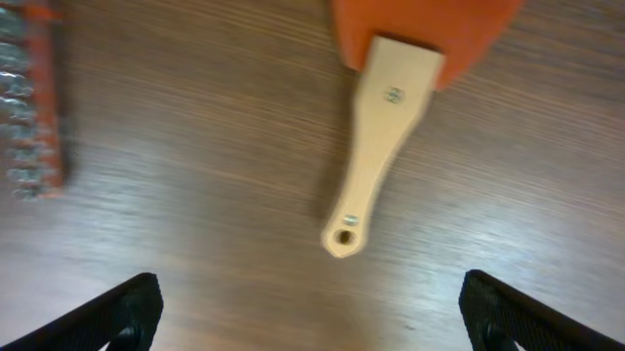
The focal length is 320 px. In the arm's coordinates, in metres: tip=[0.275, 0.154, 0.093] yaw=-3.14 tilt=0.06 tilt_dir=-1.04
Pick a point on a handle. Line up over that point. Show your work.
Handle: pixel (397, 79)
Going straight down, the gripper lands at: (317, 163)
Error right in the picture ~ 0.038 m
Error up in the picture ~ 0.052 m
Picture right, in the arm's axes = (cos(yaw), sin(yaw)) = (cos(-3.14), sin(-3.14)) = (-1.000, -0.002)
Picture up, in the arm's axes = (-sin(yaw), cos(yaw)) = (0.002, -1.000)
Move = error right * picture right + error up * picture up = 0.038 * (-1.000, -0.002) + 0.052 * (0.002, -1.000) = (-0.038, -0.052) m
Target = tip + move = (0.275, 0.154) + (-0.038, -0.052) = (0.237, 0.102) m
Length of the move = sqrt((-0.038)**2 + (-0.052)**2) = 0.064 m
Already lined up (within 0.02 m)? 0.064 >= 0.02, so no
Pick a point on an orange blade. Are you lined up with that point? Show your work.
Orange blade: pixel (450, 25)
Going straight down, the gripper lands at: (317, 163)
Error right in the picture ~ 0.062 m
Error up in the picture ~ 0.076 m
Picture right, in the arm's axes = (cos(yaw), sin(yaw)) = (cos(-3.14), sin(-3.14)) = (-1.000, -0.002)
Picture up, in the arm's axes = (-sin(yaw), cos(yaw)) = (0.002, -1.000)
Move = error right * picture right + error up * picture up = 0.062 * (-1.000, -0.002) + 0.076 * (0.002, -1.000) = (-0.062, -0.076) m
Target = tip + move = (0.275, 0.154) + (-0.062, -0.076) = (0.213, 0.078) m
Length of the move = sqrt((-0.062)**2 + (-0.076)**2) = 0.098 m
Lined up (within 0.02 m)? 0.098 >= 0.02, so no
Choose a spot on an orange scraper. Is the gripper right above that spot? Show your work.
Orange scraper: pixel (411, 40)
Going straight down, the gripper lands at: (317, 163)
Error right in the picture ~ 0.044 m
Error up in the picture ~ 0.070 m
Picture right, in the arm's axes = (cos(yaw), sin(yaw)) = (cos(-3.14), sin(-3.14)) = (-1.000, -0.002)
Picture up, in the arm's axes = (-sin(yaw), cos(yaw)) = (0.002, -1.000)
Move = error right * picture right + error up * picture up = 0.044 * (-1.000, -0.002) + 0.070 * (0.002, -1.000) = (-0.044, -0.070) m
Target = tip + move = (0.275, 0.154) + (-0.044, -0.070) = (0.231, 0.084) m
Length of the move = sqrt((-0.044)**2 + (-0.070)**2) = 0.083 m
Lined up (within 0.02 m)? 0.083 >= 0.02, so no
